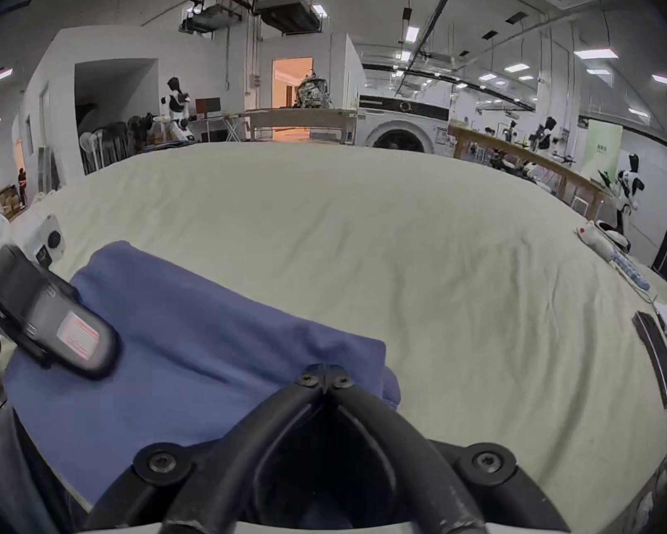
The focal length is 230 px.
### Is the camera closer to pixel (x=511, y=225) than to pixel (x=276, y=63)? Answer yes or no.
Yes

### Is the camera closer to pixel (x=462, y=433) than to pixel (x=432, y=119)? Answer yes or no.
Yes

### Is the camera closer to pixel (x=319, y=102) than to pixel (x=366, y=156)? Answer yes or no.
No

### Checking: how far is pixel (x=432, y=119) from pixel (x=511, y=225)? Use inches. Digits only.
49.3

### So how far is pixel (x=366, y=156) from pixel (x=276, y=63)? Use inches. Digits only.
270.7

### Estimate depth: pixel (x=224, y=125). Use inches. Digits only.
181.0

